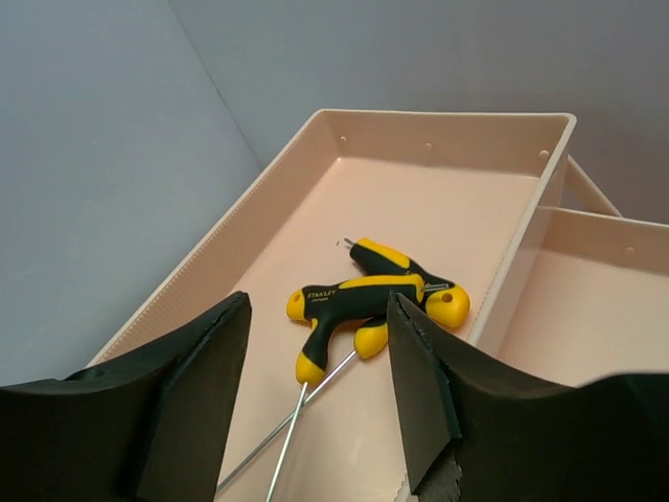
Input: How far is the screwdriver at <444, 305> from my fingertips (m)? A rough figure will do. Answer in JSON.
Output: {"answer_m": 0.07}
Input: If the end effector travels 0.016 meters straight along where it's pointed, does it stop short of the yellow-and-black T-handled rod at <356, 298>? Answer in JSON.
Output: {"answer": true}
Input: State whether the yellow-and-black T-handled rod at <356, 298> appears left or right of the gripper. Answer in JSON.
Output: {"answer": "right"}
